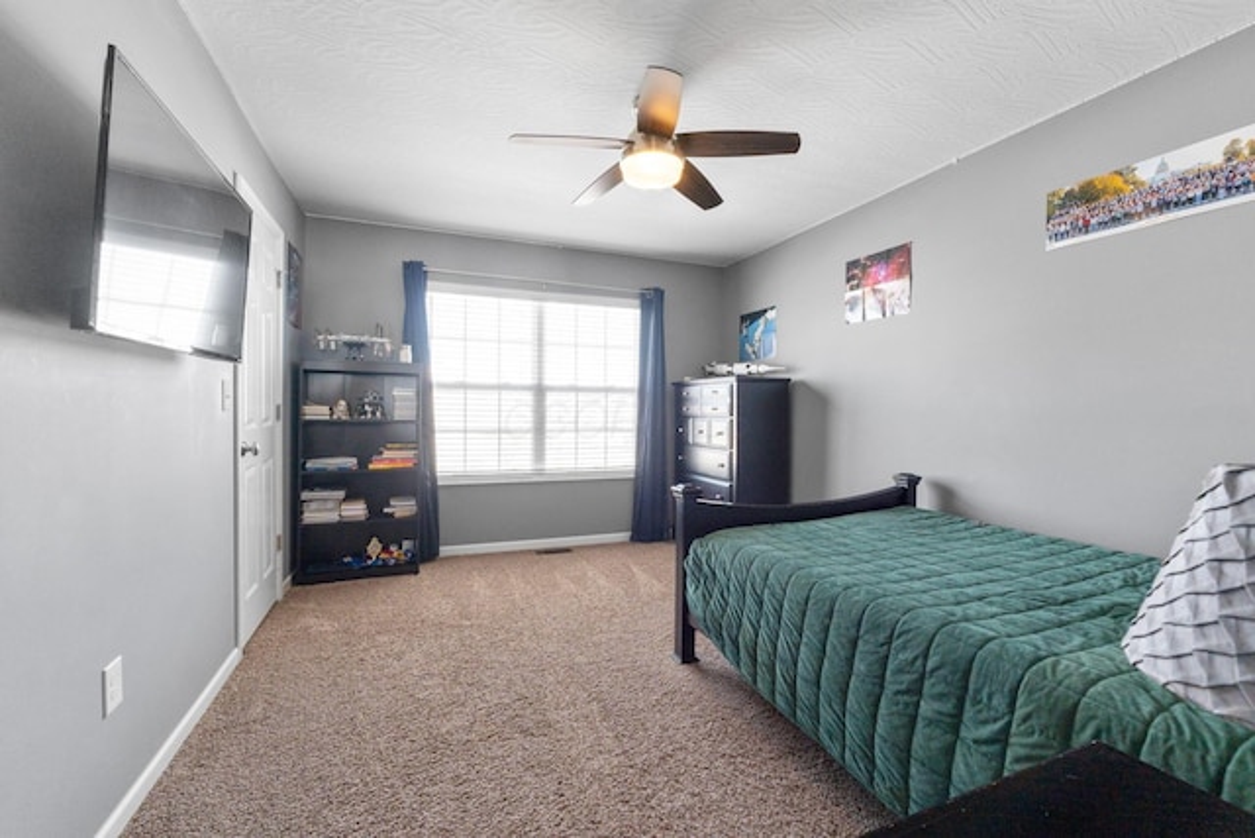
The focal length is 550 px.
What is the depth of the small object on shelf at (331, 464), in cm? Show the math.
Edges: (304, 465), (358, 463)
Physical span ≈ 35.4 cm
Span in pixels = sqrt((358 - 304)^2 + (465 - 463)^2) = 54 px
Distance from the camera = focal length * physical span / span in pixels = 550 * 35.4 / 54 = 360.6 cm
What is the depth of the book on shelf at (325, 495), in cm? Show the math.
Edges: (300, 494), (346, 494)
Physical span ≈ 30.4 cm
Span in pixels = 346 - 300 = 46 px
Distance from the camera = focal length * physical span / span in pixels = 550 * 30.4 / 46 = 363.5 cm
